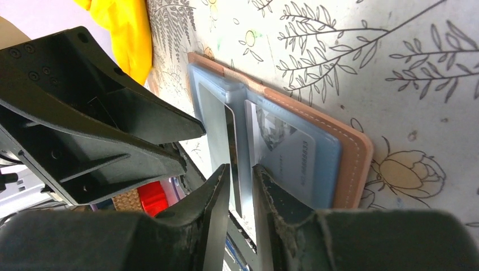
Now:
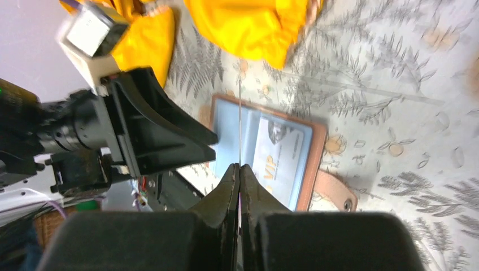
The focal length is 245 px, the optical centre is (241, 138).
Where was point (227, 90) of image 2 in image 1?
[204, 46]
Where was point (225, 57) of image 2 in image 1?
out of view
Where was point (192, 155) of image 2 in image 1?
[147, 168]
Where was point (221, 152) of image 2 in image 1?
[211, 146]
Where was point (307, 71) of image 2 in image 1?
out of view
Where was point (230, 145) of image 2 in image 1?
[217, 139]
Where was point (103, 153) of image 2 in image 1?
hidden
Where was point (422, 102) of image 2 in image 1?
out of view
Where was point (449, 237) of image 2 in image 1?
out of view
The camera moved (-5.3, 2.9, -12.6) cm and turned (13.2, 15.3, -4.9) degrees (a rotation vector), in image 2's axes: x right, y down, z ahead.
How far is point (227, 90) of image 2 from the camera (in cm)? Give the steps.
Match in image 1: (204, 46)
Lens distortion: small
With the camera's turn undone = (204, 46) rotated by (-13.2, -15.3, 4.9) degrees = (143, 97)
Parallax in x = 143 - 227 = -84 px
Pixels from centre = 143 - 241 = -98 px
Depth = (focal length * move right - pixels from centre * move ahead) / parallax = (245 * (-5.3) - (-98) * (-12.6)) / (-84) = (-1298.5 - 1234.8) / (-84) = -2533.3 / (-84) = 30.2 cm
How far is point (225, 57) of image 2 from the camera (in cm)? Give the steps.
Match in image 1: out of view, so can't triangulate
Depth ~ 29.5 cm
